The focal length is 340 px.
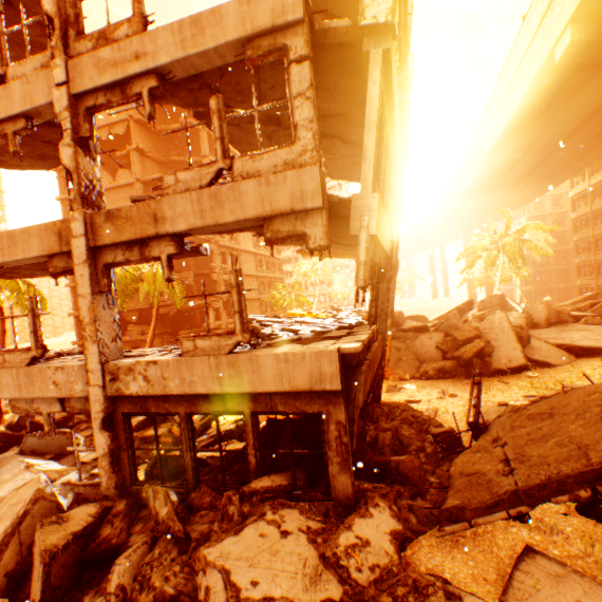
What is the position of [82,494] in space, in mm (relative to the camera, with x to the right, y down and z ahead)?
(-4579, 4092, 7262)

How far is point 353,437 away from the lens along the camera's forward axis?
5946 mm

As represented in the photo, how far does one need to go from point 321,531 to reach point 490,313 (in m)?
19.1

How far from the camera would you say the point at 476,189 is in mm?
39638

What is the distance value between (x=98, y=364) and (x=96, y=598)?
3783mm

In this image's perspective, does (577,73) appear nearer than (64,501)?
No

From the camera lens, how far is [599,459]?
4240mm

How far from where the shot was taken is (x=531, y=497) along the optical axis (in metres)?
4.42

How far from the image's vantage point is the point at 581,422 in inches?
200

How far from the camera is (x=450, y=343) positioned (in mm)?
15740

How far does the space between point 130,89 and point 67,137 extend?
163cm

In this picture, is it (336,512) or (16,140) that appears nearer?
(336,512)

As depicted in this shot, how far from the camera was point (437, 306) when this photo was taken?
70616 mm

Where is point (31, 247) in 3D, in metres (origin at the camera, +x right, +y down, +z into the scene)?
(-5.70, -1.12, 7.44)

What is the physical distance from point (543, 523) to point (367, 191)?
614 centimetres

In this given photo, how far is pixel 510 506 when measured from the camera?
4.52 m

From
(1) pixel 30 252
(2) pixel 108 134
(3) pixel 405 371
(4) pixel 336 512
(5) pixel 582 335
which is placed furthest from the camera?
(2) pixel 108 134

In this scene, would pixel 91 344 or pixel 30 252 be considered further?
pixel 30 252

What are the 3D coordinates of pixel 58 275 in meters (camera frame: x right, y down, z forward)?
(-5.15, -0.55, 7.45)

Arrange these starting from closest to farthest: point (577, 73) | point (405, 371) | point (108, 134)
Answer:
point (405, 371) → point (577, 73) → point (108, 134)

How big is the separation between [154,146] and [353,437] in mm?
40235

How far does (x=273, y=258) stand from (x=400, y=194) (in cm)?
4003

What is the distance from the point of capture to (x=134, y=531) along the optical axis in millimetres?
6160
